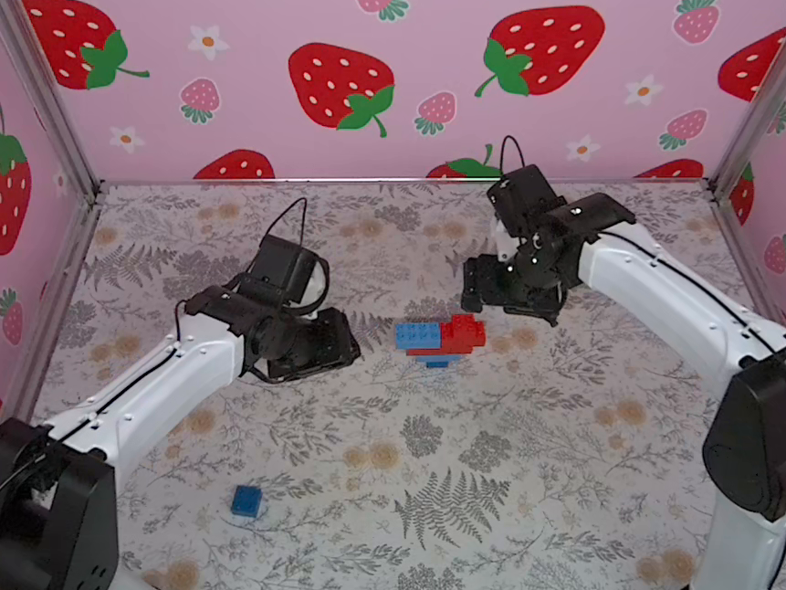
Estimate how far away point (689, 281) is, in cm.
56.3
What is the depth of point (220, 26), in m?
1.04
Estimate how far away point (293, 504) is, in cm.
86.7
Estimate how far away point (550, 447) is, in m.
0.91
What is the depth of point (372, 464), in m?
0.90
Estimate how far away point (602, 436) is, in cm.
92.6
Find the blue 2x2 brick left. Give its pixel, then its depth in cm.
(246, 500), 85.8 cm
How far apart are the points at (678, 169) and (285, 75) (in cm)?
75.2
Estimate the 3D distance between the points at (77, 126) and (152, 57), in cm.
21.3
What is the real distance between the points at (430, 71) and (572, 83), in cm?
23.8
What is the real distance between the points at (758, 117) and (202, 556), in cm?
110.1
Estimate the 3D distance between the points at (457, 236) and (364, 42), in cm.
36.0
